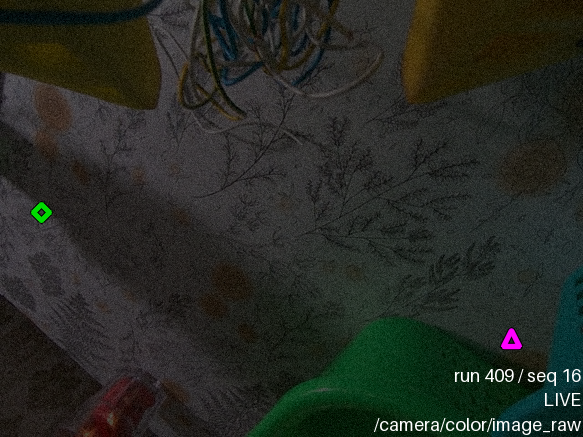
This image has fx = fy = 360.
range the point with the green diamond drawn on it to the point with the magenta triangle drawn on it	422 mm
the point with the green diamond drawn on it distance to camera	358 mm
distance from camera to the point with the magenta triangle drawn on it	220 mm
